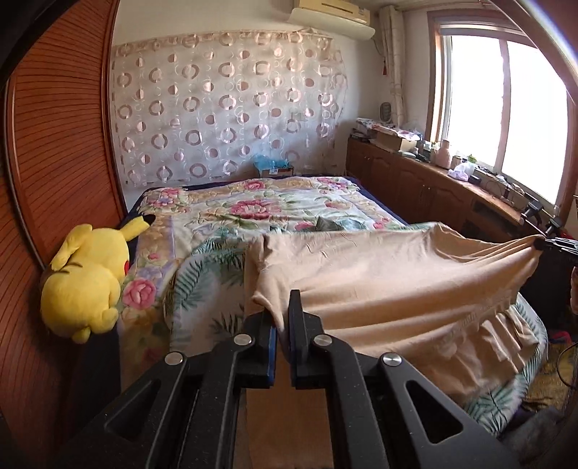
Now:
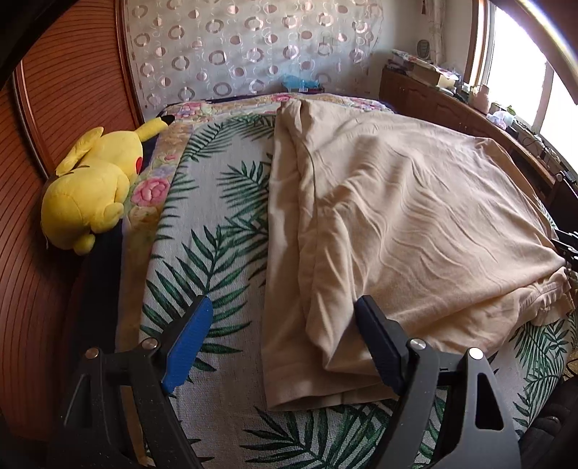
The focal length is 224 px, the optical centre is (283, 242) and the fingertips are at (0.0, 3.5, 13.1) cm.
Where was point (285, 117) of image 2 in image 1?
[252, 253]
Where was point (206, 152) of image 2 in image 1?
[192, 300]
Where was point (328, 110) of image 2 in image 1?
[283, 241]
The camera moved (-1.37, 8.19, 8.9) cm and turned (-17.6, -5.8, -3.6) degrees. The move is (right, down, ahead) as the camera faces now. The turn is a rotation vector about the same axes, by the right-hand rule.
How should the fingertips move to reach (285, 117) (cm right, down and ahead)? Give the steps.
In image 1: (252, 253)
Lens distortion: too large to triangulate
Depth by eye ≈ 24.7 cm
Right of the camera ≈ 0.3 cm
Down from the camera ≈ -15.6 cm
From the fingertips = (right, down, depth) - fingertips = (0.3, -15.6, 24.7) - (0.0, 3.5, 13.1) = (0.3, -19.1, 11.6) cm
Between the fingers? no
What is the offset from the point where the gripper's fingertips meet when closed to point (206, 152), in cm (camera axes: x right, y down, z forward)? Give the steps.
In image 1: (192, 300)
Lens distortion: too large to triangulate
Depth by eye ≈ 22.7 cm
Right of the camera ≈ -8.7 cm
Down from the camera ≈ -10.2 cm
From the fingertips = (right, down, depth) - fingertips = (-8.7, -10.2, 22.7) - (0.0, 3.5, 13.1) = (-8.7, -13.7, 9.6) cm
Between the fingers? no
